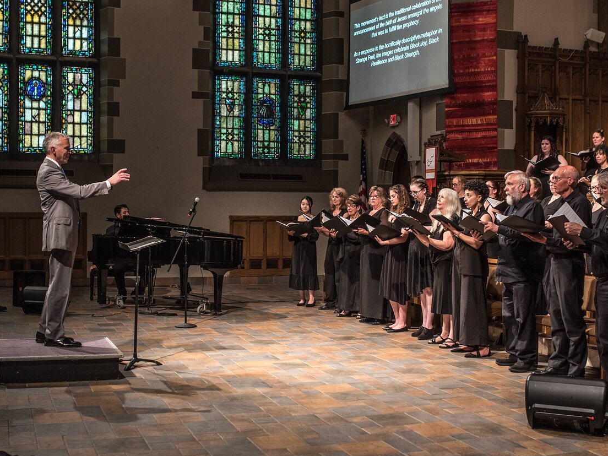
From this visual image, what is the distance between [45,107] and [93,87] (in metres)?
0.81

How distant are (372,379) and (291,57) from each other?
9.00 meters

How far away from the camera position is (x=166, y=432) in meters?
4.62

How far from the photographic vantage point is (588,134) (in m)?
11.6

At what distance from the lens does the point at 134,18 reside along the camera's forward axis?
12802mm

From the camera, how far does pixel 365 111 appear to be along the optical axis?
1390 cm

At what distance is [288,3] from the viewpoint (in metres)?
14.0

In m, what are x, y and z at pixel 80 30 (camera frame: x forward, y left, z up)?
(13.16, 3.55, 3.14)

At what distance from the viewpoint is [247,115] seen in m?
13.9

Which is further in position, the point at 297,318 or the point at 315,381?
the point at 297,318

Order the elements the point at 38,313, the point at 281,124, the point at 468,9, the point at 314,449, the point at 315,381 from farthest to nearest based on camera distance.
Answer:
the point at 281,124 > the point at 468,9 > the point at 38,313 > the point at 315,381 > the point at 314,449

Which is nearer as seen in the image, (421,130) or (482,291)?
(482,291)

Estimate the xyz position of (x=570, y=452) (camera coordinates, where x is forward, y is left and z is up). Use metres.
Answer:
(4.26, -1.36, -1.15)

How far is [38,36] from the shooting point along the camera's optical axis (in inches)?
513

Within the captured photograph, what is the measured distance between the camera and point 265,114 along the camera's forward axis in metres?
14.0

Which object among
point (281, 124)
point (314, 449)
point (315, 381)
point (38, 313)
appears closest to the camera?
point (314, 449)

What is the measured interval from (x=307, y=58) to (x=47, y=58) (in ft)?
14.0

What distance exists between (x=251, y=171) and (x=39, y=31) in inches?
157

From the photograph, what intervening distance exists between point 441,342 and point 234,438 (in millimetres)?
3515

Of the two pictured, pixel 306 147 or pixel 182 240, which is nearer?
pixel 182 240

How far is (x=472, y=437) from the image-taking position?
4.53m

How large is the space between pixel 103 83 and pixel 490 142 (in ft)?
19.8

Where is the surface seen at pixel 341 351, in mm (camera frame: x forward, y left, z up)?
(7283, -326, -1082)
